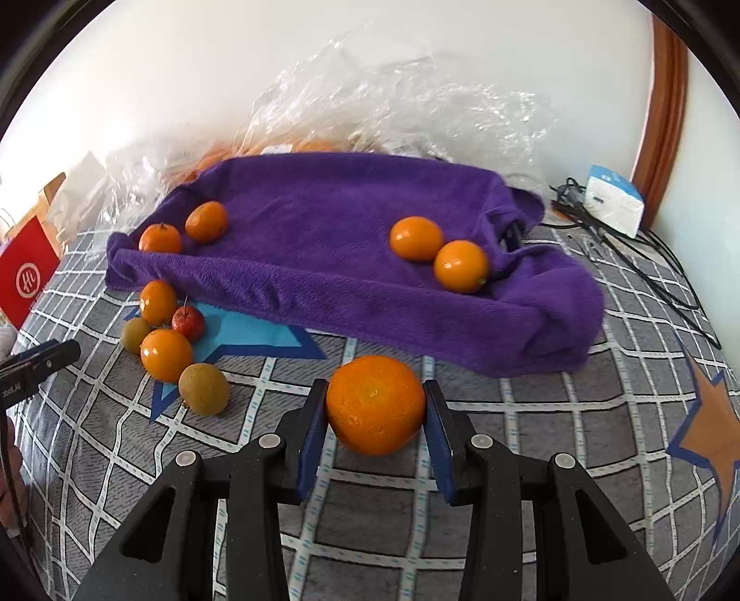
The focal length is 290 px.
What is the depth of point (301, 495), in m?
0.06
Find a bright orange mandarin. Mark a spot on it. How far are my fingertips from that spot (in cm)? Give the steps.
Where the fingertips would meet: at (377, 393), depth ≈ 12.9 cm
Bright orange mandarin: at (376, 405), depth ≈ 9.6 cm
Ahead = object depth - fingertip depth = 9.6 - 12.9 = -3.3 cm
Right of the fingertips ≈ -0.1 cm
Down from the fingertips ≈ -0.5 cm
Distance = √(ahead² + right² + down²) = √((-3.3)² + (-0.1)² + (-0.5)²) = 3.3 cm
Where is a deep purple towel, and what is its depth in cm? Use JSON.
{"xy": [324, 259], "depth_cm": 20.0}
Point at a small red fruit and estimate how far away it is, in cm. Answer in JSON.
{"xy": [188, 322], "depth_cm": 14.7}
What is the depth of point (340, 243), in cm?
21.2
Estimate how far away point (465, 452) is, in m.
0.07
